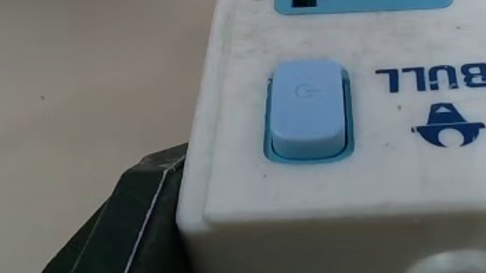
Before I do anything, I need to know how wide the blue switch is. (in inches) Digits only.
0.4
